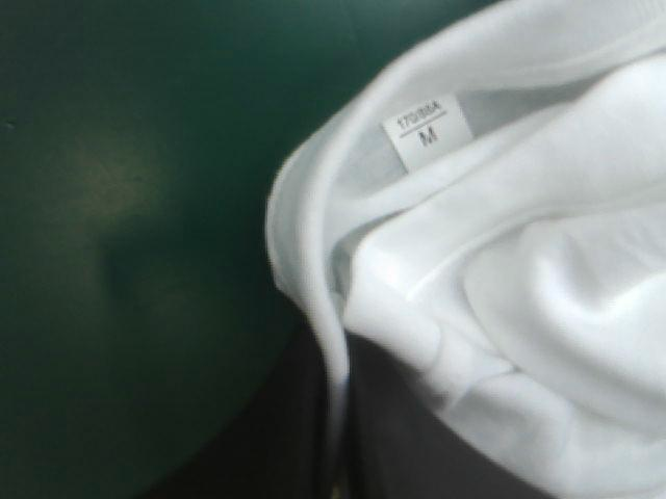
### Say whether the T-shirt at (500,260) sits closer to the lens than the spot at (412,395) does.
no

